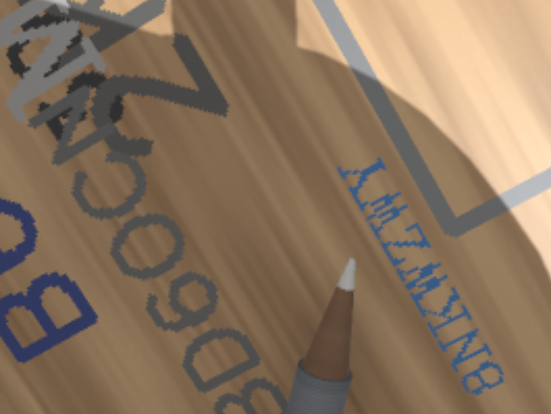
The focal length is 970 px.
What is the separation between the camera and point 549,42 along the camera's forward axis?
13.3cm

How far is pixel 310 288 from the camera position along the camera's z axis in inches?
5.77

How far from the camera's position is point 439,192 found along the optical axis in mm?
140

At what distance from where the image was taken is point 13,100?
14.9cm

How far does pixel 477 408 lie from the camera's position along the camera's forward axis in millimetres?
146

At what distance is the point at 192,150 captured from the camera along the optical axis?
0.477ft

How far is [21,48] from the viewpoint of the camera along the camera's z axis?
0.15m

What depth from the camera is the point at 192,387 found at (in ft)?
0.50
